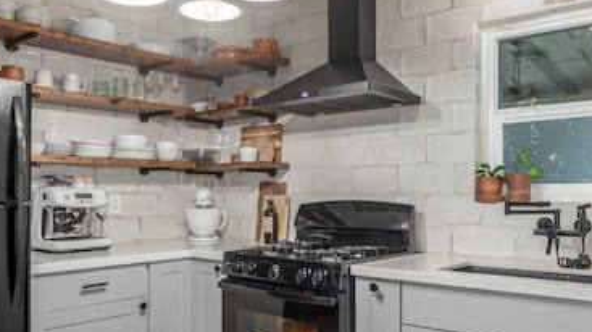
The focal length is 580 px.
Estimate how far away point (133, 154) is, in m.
3.416
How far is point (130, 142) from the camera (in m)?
3.385
